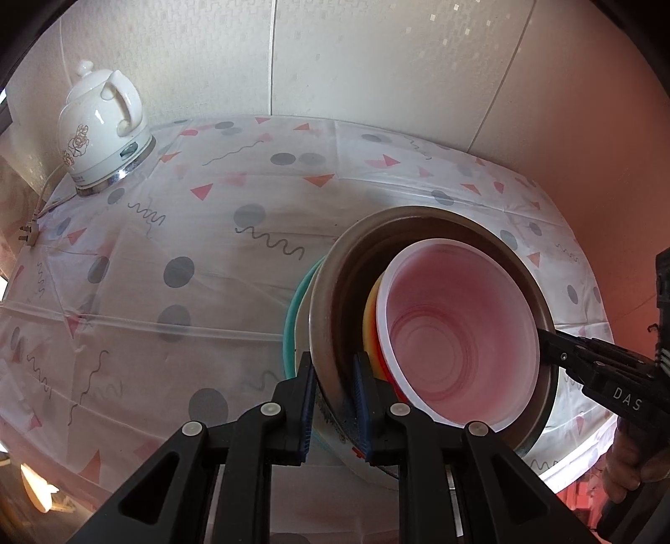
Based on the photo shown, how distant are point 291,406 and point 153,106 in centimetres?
50.2

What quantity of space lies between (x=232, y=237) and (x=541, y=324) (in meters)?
0.265

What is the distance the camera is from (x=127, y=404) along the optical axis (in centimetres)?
13.4

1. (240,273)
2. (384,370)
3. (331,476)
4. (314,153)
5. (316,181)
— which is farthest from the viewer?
(314,153)

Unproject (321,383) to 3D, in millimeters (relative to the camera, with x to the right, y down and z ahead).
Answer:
(-5, 40, 108)

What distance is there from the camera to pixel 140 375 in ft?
0.484

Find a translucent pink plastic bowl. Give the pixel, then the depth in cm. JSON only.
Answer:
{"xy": [457, 331], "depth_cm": 17.3}

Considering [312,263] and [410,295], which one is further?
[312,263]

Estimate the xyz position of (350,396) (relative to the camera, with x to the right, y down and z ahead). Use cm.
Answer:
(0.7, 4.6, 10.7)

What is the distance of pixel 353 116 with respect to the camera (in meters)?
0.365

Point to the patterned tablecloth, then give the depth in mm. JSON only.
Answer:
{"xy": [176, 218], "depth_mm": 218}

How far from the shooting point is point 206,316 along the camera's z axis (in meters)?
0.179

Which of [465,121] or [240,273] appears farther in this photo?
[465,121]

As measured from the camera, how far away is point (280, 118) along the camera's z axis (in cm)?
33.8

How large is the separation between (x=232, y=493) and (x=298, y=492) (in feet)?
0.390

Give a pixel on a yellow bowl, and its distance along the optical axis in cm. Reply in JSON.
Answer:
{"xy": [371, 322], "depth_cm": 12.1}

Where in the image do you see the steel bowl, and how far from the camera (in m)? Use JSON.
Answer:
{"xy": [323, 318], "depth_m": 0.120}

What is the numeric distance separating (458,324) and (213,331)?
0.592 feet

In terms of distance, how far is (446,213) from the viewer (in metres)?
0.168

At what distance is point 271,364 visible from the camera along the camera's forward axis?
171 mm

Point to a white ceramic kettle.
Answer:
[101, 121]

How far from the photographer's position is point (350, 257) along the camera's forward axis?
0.140 m
